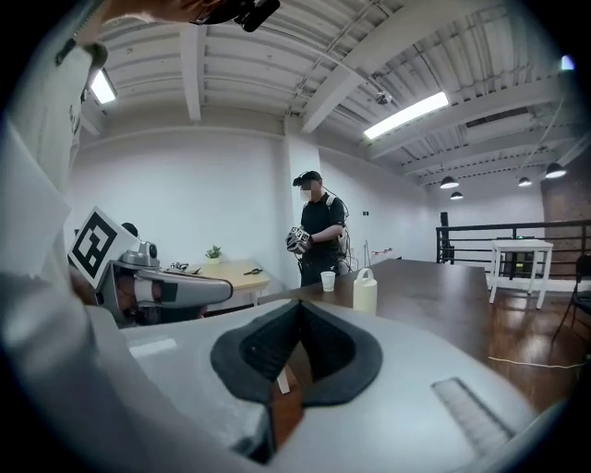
Which object, pixel x=202, y=208 or pixel x=341, y=268, has more distance to the camera? pixel x=202, y=208
How far away does pixel x=302, y=287 sit from the point where this was shot? Roughly is fine. 0.7 meters
What's the camera's distance to pixel x=270, y=164? Roughly is fine. 1.9 meters
Next: pixel x=266, y=248 or pixel x=211, y=209, which is closer to the camera? pixel x=211, y=209
